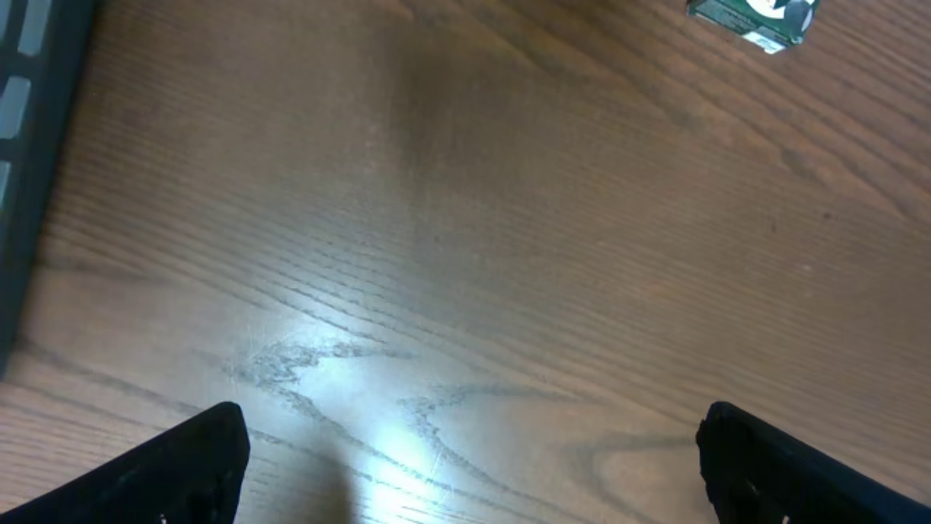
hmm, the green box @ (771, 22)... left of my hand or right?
right
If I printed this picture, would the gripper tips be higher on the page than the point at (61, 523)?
yes
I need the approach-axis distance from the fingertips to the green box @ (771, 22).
220 mm
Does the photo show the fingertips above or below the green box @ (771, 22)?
below
